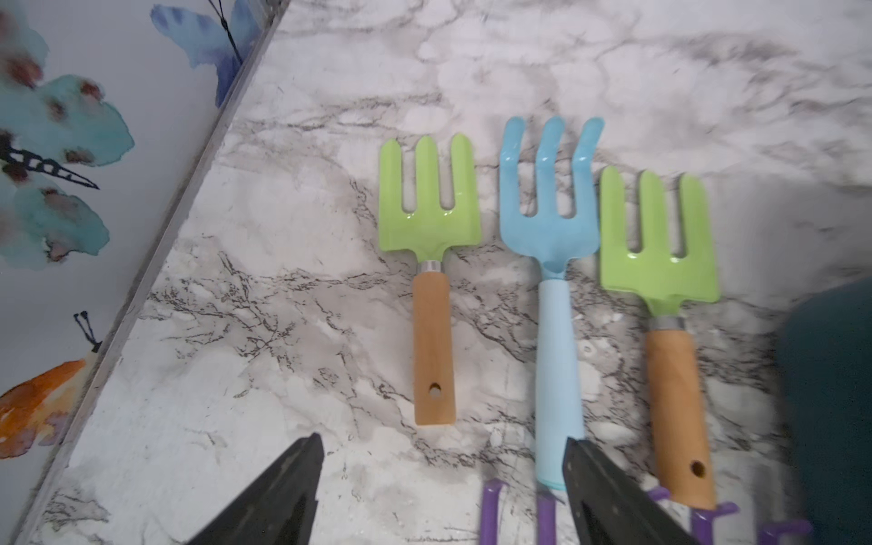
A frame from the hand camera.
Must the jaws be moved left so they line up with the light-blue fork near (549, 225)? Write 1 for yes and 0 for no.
0
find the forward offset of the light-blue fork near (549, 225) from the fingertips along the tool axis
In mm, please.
around 131 mm
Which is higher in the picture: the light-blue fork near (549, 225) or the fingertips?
the light-blue fork near (549, 225)
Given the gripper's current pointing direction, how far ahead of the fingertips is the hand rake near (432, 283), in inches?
around 3.8 in
